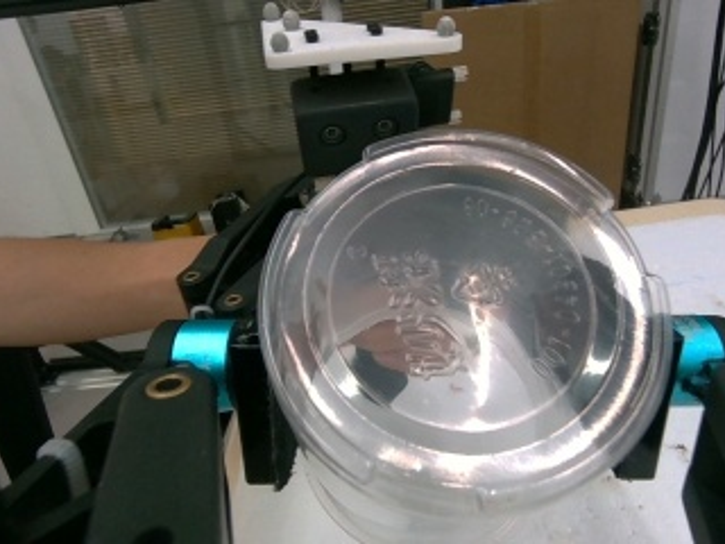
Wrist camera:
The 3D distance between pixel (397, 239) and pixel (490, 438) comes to 4 centimeters.
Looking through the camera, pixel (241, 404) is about 9 centimeters away.
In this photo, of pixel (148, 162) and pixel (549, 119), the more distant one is pixel (148, 162).
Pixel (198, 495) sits 5 centimeters from the camera.
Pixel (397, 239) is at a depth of 8 centimeters.
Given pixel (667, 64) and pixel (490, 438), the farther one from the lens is pixel (667, 64).
